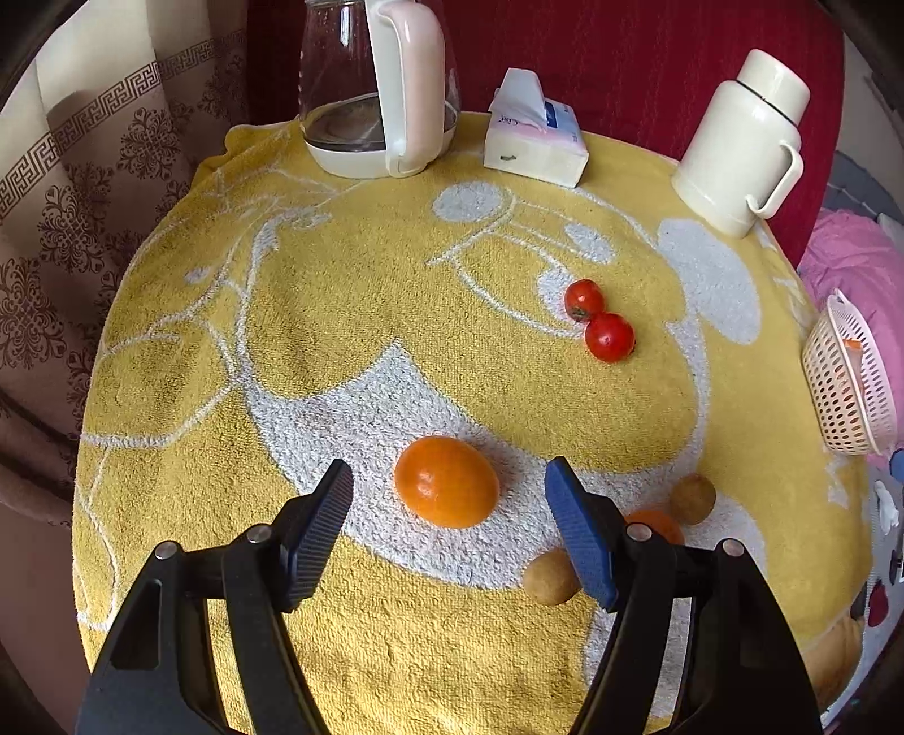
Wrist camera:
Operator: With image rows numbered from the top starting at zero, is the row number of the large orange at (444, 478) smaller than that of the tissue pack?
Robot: no
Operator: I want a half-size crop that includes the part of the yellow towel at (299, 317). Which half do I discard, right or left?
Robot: right
